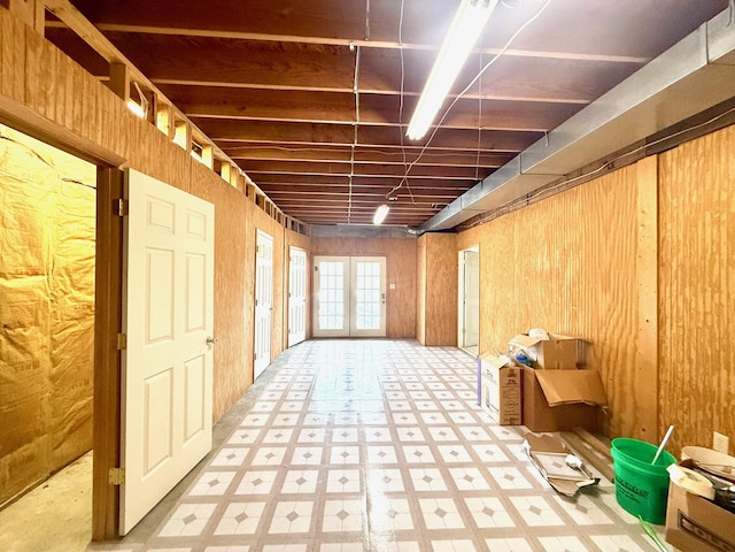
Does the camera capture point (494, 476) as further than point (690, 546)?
Yes

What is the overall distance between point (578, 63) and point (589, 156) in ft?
2.76

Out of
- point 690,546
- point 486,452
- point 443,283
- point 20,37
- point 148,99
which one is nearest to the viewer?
point 20,37

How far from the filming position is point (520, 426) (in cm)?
303

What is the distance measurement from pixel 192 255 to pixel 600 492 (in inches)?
126

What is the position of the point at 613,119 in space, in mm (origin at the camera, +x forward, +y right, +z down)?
(1996, 1542, -982)

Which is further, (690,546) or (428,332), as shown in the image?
(428,332)

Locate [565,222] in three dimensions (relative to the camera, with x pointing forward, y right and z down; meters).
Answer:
(3.24, 2.01, -0.54)

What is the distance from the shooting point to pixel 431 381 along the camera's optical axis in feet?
14.1

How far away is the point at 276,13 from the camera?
153 cm

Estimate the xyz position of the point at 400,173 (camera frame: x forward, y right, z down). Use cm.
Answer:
(362, 37, -117)

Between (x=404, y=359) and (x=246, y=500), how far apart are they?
3719mm

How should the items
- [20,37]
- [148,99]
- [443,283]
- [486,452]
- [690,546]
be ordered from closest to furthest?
[20,37]
[690,546]
[148,99]
[486,452]
[443,283]

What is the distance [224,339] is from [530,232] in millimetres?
3670

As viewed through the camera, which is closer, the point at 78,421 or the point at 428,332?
the point at 78,421

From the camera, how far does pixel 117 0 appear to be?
4.89ft

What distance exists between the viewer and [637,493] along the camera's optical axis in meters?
1.86

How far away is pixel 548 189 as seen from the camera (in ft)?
11.5

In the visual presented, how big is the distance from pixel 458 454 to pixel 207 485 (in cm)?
184

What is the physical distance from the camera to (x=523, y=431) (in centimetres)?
291

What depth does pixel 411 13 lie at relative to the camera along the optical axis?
5.14ft

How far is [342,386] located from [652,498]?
296 centimetres

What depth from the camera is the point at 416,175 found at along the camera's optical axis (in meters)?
3.67
